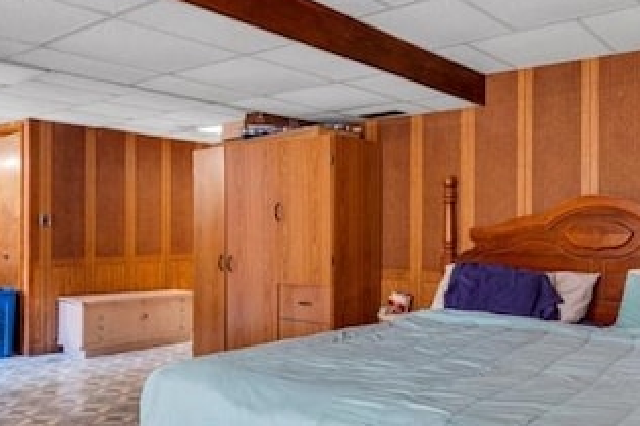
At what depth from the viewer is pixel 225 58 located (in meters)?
3.80

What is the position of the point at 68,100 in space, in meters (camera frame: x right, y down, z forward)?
(-1.99, -0.90, 5.48)

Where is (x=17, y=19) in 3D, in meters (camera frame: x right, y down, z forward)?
(-1.38, -0.90, 3.21)

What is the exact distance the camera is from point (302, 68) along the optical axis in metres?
3.91

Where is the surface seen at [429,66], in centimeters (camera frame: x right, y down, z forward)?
(71, -93, 395)

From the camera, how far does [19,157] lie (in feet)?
22.6

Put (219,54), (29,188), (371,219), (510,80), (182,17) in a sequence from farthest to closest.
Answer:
(29,188)
(371,219)
(510,80)
(219,54)
(182,17)

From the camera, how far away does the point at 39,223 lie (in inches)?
269

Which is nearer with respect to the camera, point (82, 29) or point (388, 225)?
point (82, 29)

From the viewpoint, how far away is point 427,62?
155 inches

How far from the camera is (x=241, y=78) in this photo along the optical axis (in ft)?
14.1

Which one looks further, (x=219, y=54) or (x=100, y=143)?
(x=100, y=143)

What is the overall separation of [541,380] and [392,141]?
3167 millimetres

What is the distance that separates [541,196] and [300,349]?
85.5 inches

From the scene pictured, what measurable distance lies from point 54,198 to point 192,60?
3682 mm

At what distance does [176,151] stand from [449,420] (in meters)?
6.61

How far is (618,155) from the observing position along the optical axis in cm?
382

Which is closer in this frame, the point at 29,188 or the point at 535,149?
the point at 535,149

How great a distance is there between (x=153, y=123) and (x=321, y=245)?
254cm

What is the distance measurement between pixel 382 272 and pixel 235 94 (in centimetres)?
182

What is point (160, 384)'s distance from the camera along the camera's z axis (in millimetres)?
2614

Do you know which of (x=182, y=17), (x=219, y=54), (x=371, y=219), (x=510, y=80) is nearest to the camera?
(x=182, y=17)

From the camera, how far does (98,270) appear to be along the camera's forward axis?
7337mm
